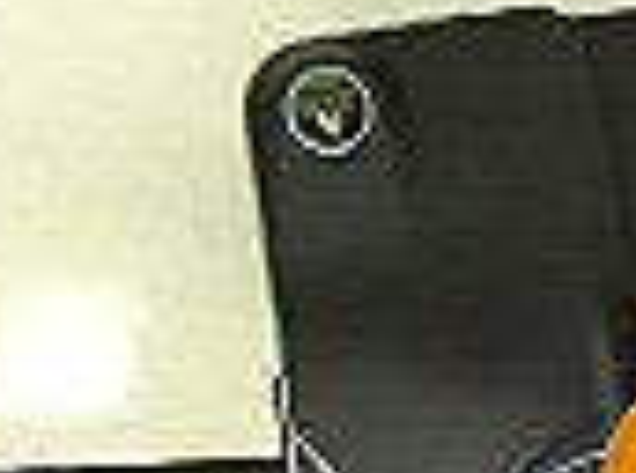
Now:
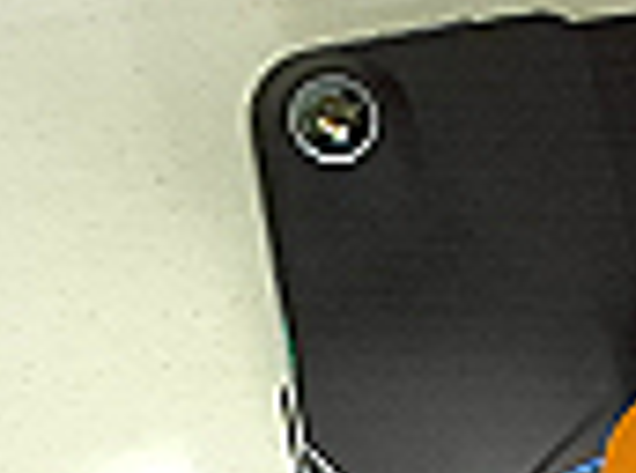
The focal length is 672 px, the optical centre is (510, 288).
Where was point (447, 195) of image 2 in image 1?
[441, 190]
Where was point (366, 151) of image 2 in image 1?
[358, 144]
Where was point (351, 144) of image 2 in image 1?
[343, 136]
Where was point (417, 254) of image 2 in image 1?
[411, 249]
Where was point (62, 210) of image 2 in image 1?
[55, 199]
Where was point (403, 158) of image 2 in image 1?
[395, 152]
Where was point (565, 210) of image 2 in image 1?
[560, 206]
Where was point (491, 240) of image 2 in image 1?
[485, 235]
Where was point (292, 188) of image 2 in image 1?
[285, 180]
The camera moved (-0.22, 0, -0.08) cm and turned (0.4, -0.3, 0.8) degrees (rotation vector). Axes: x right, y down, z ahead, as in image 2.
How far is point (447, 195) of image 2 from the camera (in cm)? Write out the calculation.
Same point in image 1: (441, 190)
Lens distortion: small
Without the rotation = (441, 190) rotated by (-0.4, 0.3, -0.8) degrees = (443, 196)
Disparity in x = 443 - 447 = -4 px, too small to triangulate
Depth by eye ≈ 42.9 cm
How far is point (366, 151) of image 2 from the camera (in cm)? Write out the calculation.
Same point in image 1: (358, 144)
Lens distortion: small
Without the rotation = (358, 144) rotated by (-0.4, 0.3, -0.8) degrees = (360, 151)
Disparity in x = 360 - 366 = -6 px, too small to triangulate
Depth by eye ≈ 42.3 cm
